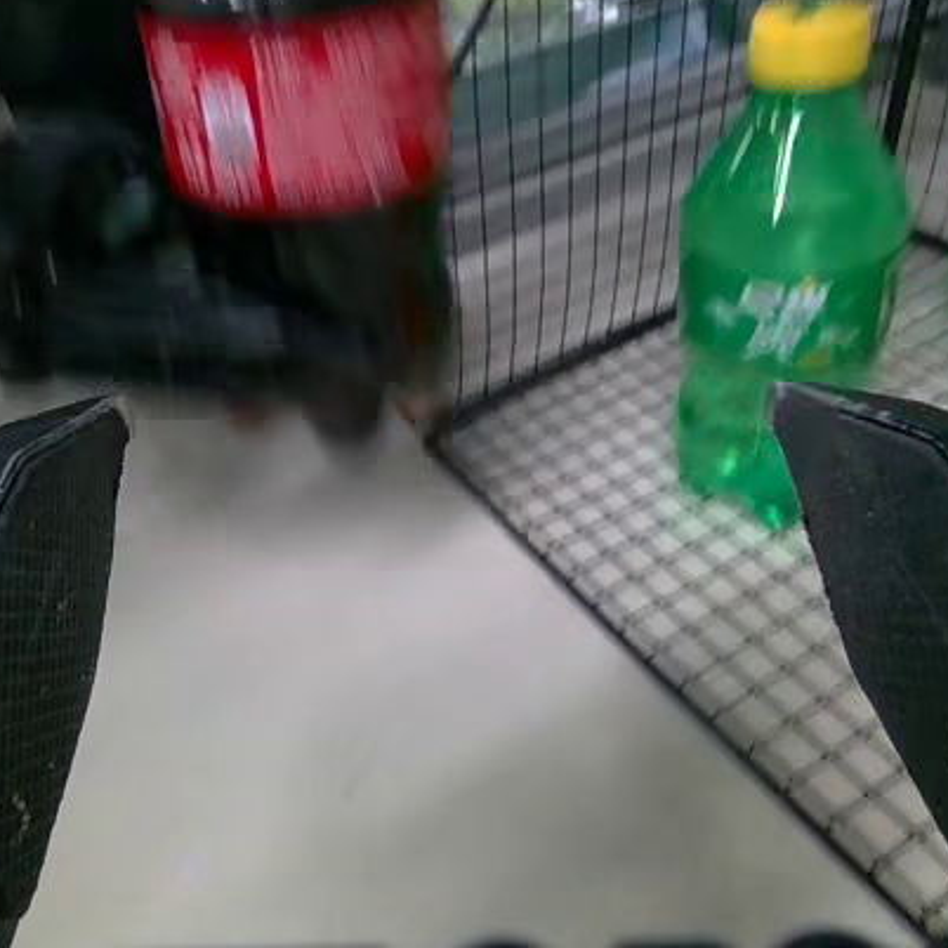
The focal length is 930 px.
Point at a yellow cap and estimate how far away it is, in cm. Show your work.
Location: (810, 45)
Edges: (748, 42), (871, 42)
Span in pixels = 871 - 748 = 123 px
Physical span ≈ 3.1 cm
Distance = focal length × physical span / span in pixels = 930 × 3.1 / 123 = 23.4 cm
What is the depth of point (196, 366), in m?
0.21
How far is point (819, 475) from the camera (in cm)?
9.3
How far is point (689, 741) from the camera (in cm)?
24.0
